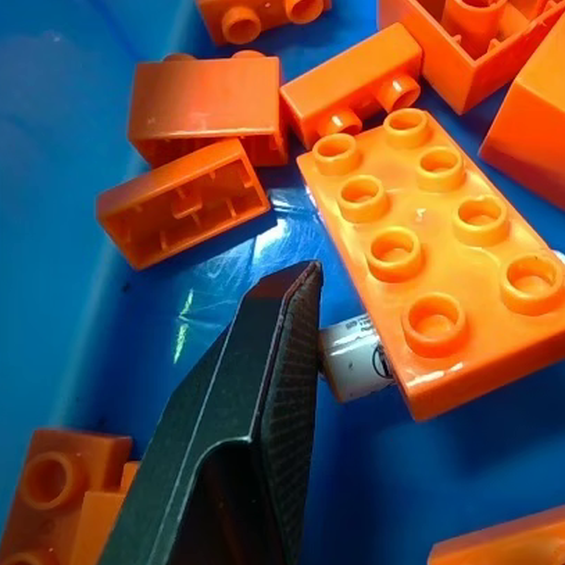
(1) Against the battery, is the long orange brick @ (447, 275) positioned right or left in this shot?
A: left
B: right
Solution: B: right
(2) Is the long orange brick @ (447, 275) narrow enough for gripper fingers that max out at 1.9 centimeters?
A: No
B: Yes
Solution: A: No
